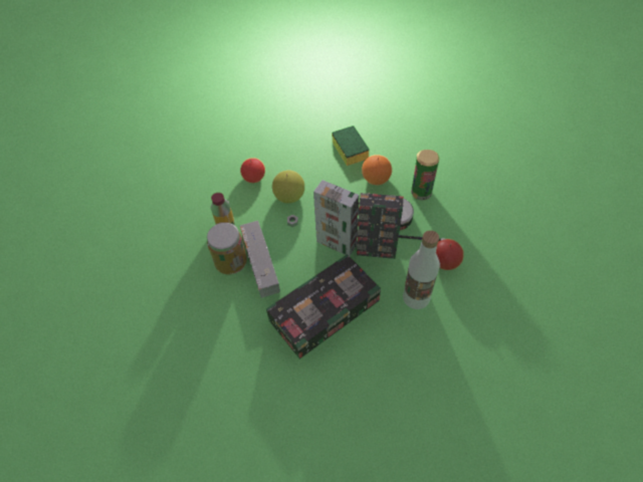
- For this image, determine the depth of the can near (424,174). (Unit: centimetres)
- The depth is 125.2 cm.
- For this image, determine the depth of the sponge near (350,145). (Unit: centimetres)
- The depth is 140.4 cm.
- For this image, determine the depth of the bottle near (422,272). (Unit: centimetres)
- The depth is 104.4 cm.
- For this image, determine the depth of the box near (336,217). (Unit: centimetres)
- The depth is 114.8 cm.
- For this image, determine the depth of pixel (345,261). (Unit: centimetres)
- The depth is 116.9 cm.
- For this image, determine the depth of pixel (545,421). (Unit: centimetres)
- The depth is 101.5 cm.
- For this image, determine the depth of pixel (368,305). (Unit: centimetres)
- 114.9 cm, roughly.
- Tell me if pixel (618,336) is nearer to the camera than 50 cm.
- no
